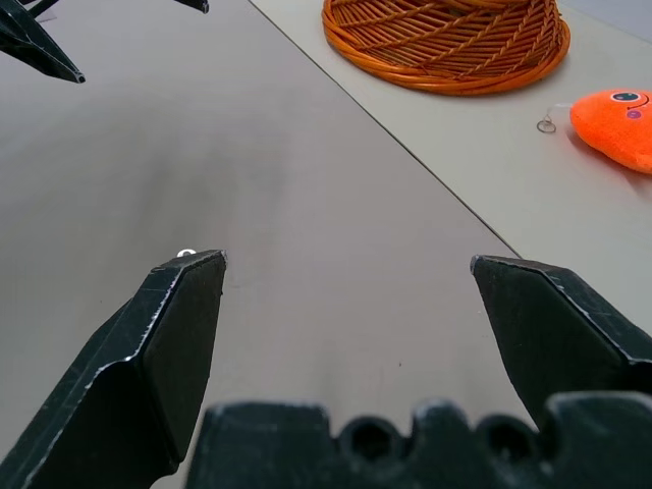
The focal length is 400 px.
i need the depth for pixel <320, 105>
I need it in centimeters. 38.3
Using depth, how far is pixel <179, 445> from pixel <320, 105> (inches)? 14.0
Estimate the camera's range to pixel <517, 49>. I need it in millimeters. 393
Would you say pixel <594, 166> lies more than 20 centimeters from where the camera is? Yes.
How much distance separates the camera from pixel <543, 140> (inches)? 14.2
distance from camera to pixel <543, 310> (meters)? 0.073
